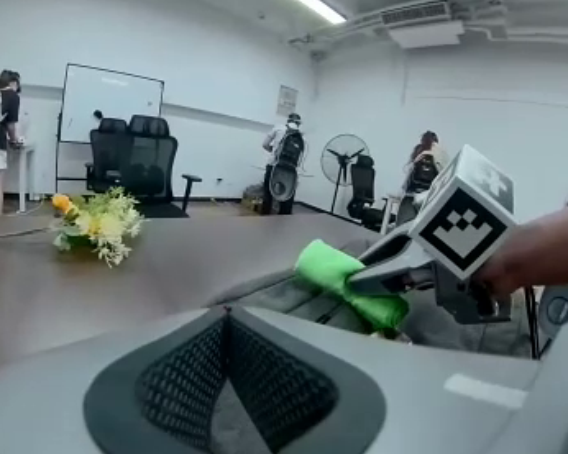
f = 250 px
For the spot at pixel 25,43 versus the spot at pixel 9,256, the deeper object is the spot at pixel 25,43.
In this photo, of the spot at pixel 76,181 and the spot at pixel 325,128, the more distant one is the spot at pixel 325,128.
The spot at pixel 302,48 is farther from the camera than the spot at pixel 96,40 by 2.1 meters.
